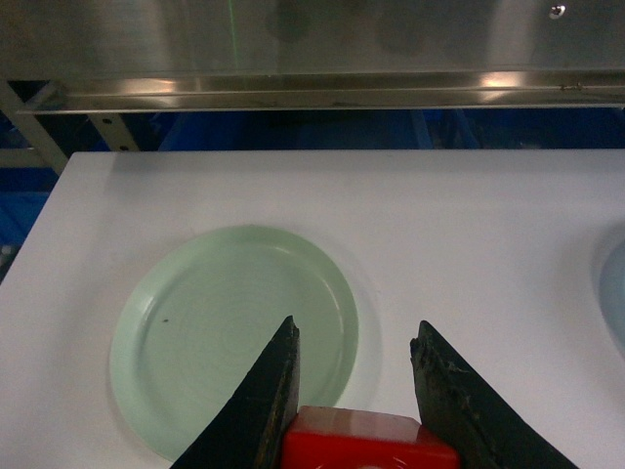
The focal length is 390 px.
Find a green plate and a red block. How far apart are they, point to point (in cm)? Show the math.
Green plate: at (196, 323), depth ≈ 30.5 cm
Red block: at (370, 441), depth ≈ 6.9 cm
Offset across the image ≈ 10.9 cm
Depth offset = 30.5 - 6.9 = 23.6 cm
Total distance = sqrt(offset across the image^2 + depth offset^2) = sqrt(10.9^2 + 23.6^2) = 26.0 cm
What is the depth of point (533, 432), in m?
0.07
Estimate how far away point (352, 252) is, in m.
0.34
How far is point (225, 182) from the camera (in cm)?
38.8
